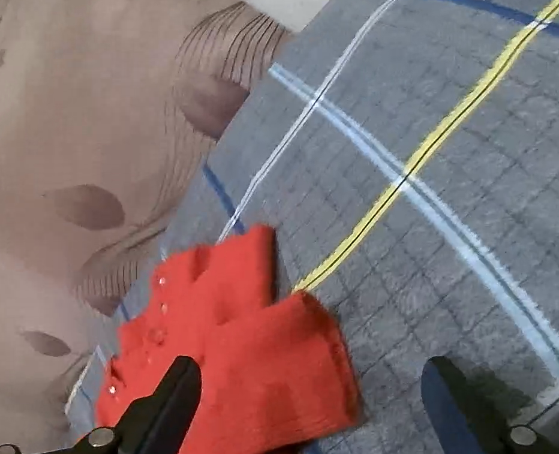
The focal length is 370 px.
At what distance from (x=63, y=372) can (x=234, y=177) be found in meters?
0.471

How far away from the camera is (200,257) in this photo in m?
0.272

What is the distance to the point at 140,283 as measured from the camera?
1.275 ft

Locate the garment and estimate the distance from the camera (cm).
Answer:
[247,373], 16.0 cm

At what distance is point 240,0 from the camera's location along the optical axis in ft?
0.855

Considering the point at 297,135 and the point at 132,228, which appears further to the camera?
the point at 132,228

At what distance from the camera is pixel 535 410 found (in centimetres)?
7.7

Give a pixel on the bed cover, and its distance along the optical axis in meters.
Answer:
(553, 194), 0.098 meters

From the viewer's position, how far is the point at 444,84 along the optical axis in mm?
155

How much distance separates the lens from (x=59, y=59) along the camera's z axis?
9.55 inches

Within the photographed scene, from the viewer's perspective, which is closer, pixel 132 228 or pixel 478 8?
pixel 478 8

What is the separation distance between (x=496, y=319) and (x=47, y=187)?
356mm

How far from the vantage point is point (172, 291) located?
0.923ft

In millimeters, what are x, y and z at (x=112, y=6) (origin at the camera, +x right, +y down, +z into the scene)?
(-134, -176, 233)

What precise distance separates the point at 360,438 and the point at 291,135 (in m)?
0.190

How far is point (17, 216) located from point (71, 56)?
16.5cm

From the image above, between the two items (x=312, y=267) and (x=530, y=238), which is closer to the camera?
(x=530, y=238)

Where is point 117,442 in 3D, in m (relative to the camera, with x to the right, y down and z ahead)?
(-0.039, 0.048, 0.069)

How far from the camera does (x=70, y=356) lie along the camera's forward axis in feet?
1.591
